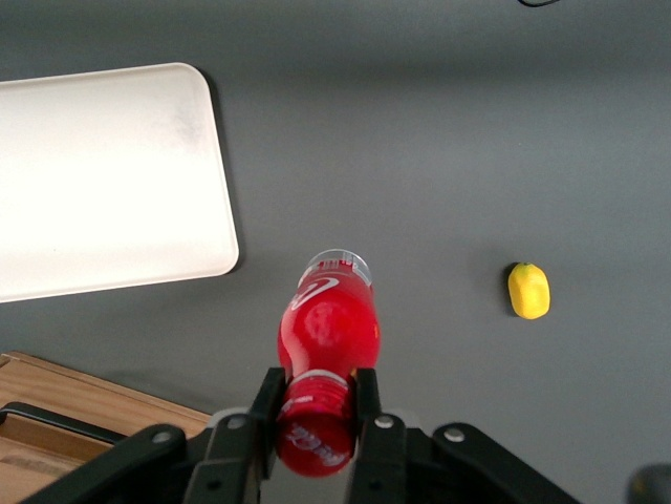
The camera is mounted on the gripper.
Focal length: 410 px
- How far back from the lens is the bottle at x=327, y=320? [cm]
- approx. 17.6 centimetres
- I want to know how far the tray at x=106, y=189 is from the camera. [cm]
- approx. 51.2 centimetres
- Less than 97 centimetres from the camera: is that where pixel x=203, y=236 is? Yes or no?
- yes
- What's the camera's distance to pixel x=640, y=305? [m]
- approx. 0.603 metres
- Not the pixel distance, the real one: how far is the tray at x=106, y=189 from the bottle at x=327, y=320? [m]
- approx. 0.460 metres
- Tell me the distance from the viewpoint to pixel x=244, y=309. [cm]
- approx. 56.6 centimetres
